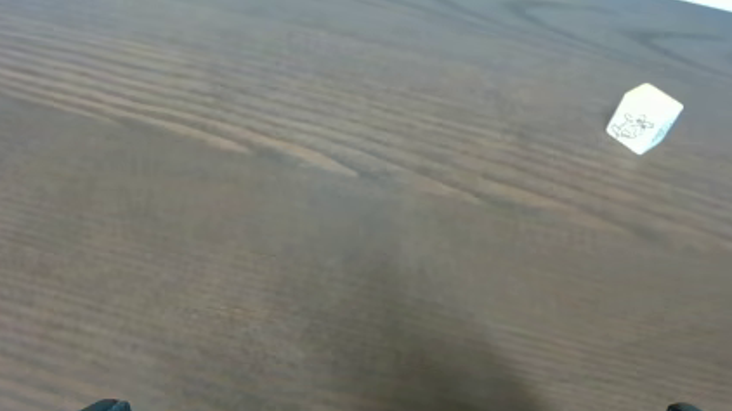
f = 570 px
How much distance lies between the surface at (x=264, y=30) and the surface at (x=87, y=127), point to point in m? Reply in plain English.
It's about 0.146 m.
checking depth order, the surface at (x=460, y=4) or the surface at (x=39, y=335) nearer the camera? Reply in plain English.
Looks like the surface at (x=39, y=335).
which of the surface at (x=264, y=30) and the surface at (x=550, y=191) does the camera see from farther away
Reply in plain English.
The surface at (x=264, y=30) is further.
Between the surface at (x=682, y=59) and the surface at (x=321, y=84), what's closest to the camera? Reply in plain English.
Should be the surface at (x=321, y=84).
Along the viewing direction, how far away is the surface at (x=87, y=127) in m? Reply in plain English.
It's about 0.317 m away.
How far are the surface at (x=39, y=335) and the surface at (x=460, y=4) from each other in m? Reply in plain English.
Straight line: 0.391 m.
